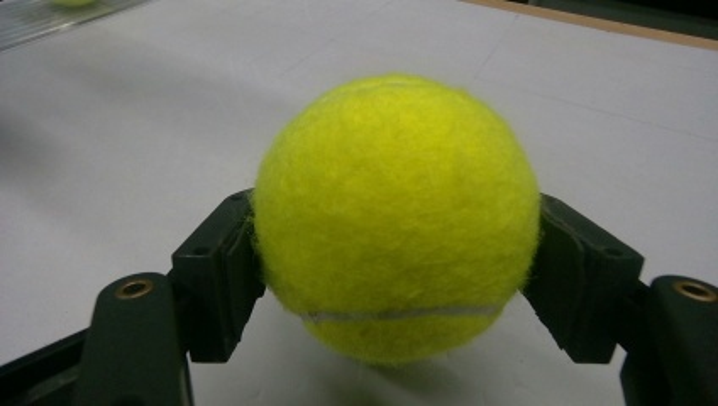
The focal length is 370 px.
range to the point at (644,73) ... 27.7 centimeters
dist the point at (138,61) to the tennis ball at (395,217) ... 28.9 centimeters
Distance (the point at (644,73), the point at (356,134)) ... 32.4 centimeters
the tennis ball at (395,217) camera depth ... 5.2 centimeters
point-to-point distance the point at (190,137)–the point at (403,19) ... 23.0 centimeters
